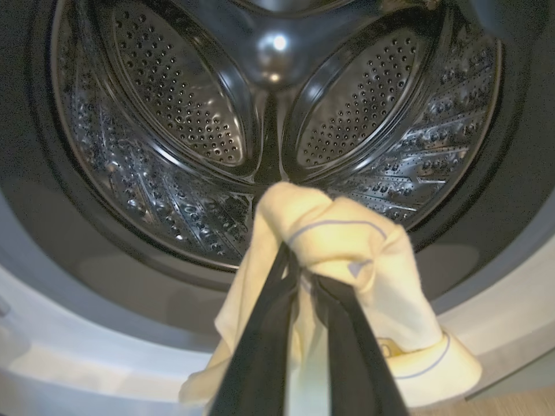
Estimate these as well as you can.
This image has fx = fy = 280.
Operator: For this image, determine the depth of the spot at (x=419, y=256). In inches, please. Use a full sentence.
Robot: From the viewpoint of this photo, the spot at (x=419, y=256) is 9.7 inches away.
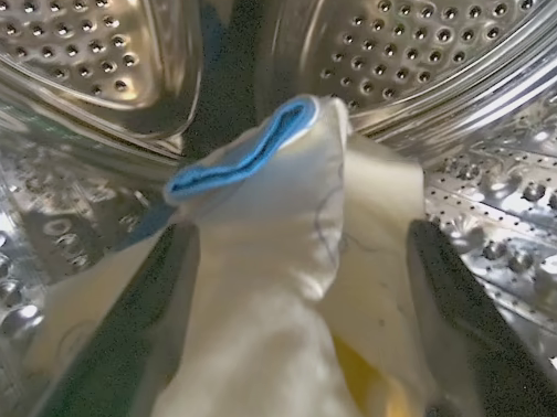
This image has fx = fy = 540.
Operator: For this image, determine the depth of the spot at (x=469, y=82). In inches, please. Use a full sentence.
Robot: From the viewpoint of this photo, the spot at (x=469, y=82) is 13.8 inches away.
